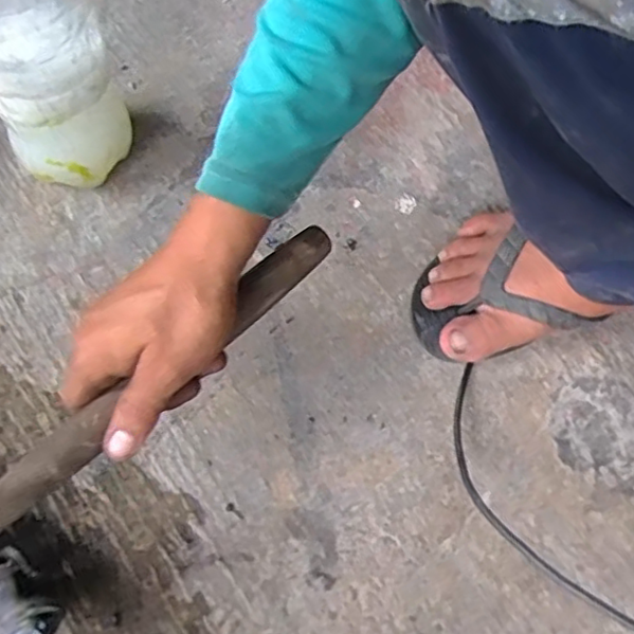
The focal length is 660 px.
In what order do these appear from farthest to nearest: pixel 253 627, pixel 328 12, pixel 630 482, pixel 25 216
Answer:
1. pixel 25 216
2. pixel 630 482
3. pixel 253 627
4. pixel 328 12

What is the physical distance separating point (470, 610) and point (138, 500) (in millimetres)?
222

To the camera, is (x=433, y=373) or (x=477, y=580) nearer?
(x=477, y=580)

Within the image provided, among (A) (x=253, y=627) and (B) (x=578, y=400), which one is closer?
(A) (x=253, y=627)

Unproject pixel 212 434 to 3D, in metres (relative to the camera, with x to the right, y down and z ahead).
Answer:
(-0.073, 0.080, 0.471)

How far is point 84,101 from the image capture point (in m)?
0.450

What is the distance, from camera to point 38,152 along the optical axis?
475 mm

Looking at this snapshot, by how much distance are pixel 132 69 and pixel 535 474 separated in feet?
1.579

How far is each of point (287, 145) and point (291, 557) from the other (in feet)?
0.854

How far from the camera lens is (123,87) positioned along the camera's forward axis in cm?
58.3

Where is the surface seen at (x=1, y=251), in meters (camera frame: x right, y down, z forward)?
(-0.251, -0.053, 0.516)

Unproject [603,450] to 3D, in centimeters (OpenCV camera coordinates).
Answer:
(19.8, 9.0, 47.9)

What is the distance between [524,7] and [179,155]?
1.370 feet

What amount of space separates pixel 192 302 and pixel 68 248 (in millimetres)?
221

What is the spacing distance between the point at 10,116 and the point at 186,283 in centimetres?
21.0

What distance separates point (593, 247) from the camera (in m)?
0.368

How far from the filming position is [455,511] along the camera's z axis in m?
0.459

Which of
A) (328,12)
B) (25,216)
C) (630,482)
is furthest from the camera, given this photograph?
(25,216)

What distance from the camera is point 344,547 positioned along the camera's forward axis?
1.465 feet

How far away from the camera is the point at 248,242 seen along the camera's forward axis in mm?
361

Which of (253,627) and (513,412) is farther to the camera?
(513,412)

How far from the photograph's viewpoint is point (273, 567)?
0.440 meters

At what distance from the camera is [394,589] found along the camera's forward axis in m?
0.440
